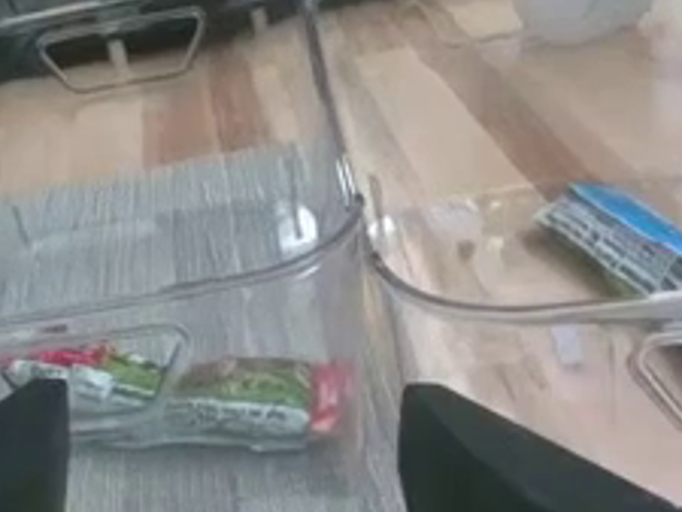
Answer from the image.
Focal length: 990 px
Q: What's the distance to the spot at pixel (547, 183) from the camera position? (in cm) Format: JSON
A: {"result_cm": 47.5}
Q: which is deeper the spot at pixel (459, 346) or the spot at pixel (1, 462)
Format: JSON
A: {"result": "spot at pixel (459, 346)"}
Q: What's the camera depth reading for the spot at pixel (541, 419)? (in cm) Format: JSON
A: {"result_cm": 34.3}
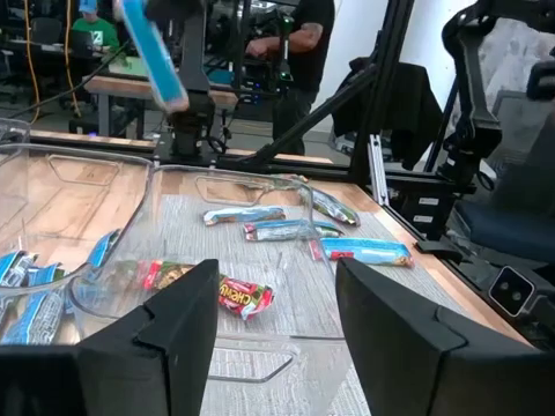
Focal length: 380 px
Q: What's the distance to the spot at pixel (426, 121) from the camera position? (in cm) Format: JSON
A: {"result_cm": 270.5}
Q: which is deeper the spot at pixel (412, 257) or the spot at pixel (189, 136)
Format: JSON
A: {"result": "spot at pixel (189, 136)"}
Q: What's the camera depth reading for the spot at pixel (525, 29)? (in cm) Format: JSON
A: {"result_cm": 230.5}
